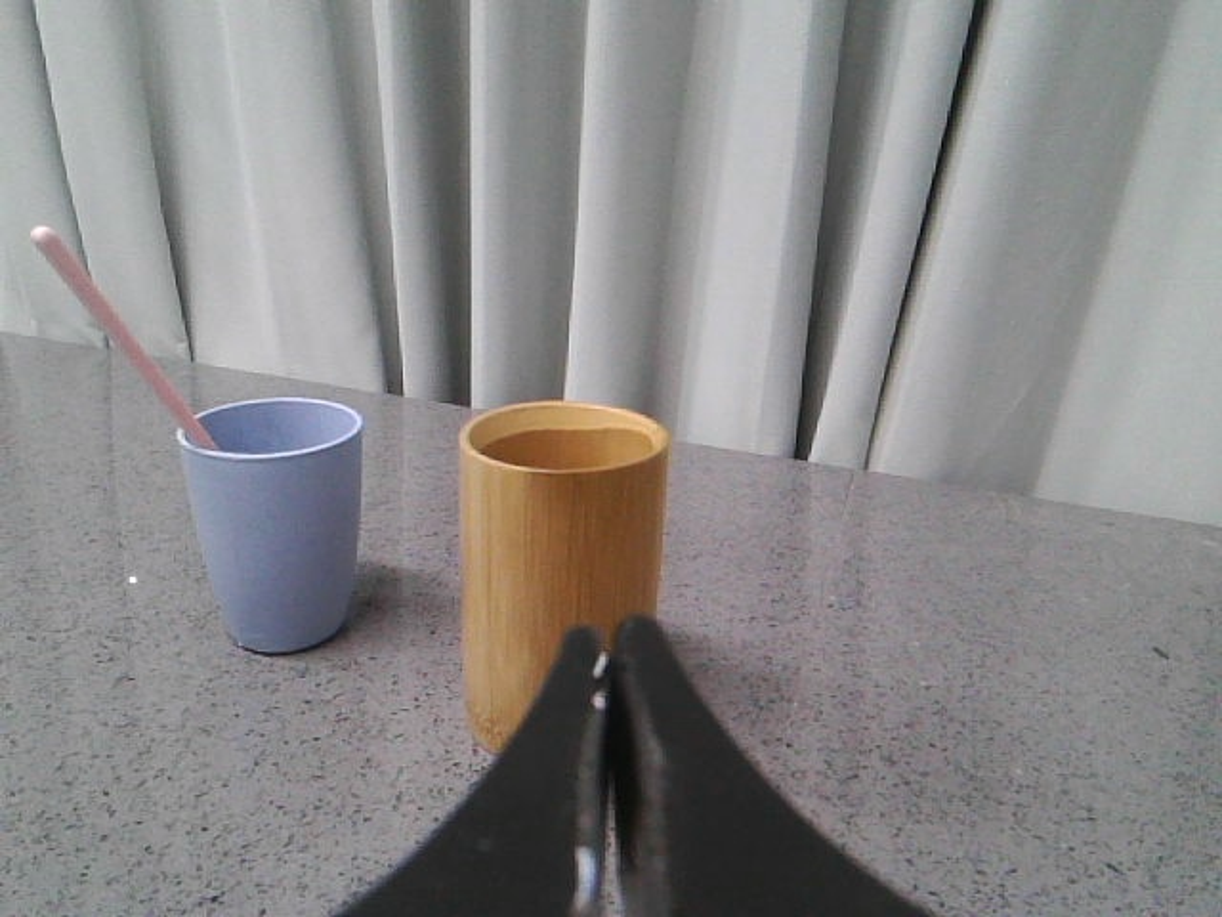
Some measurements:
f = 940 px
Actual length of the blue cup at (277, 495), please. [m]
0.119 meters.
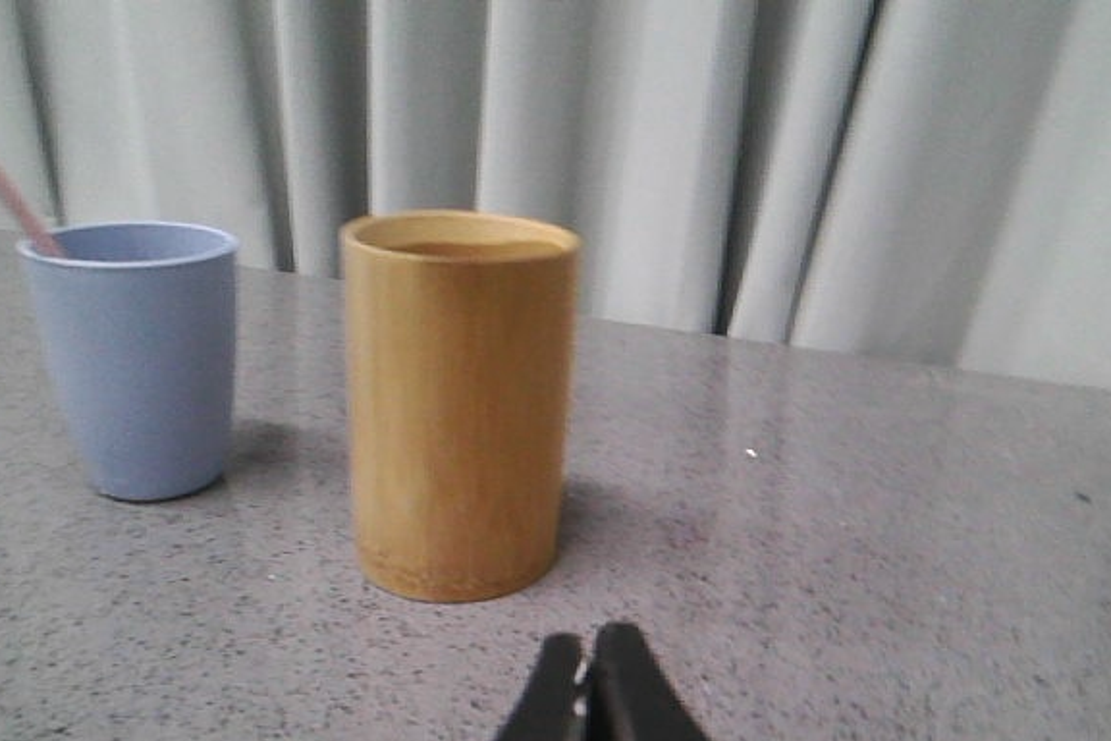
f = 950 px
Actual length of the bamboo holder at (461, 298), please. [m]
0.147 meters.
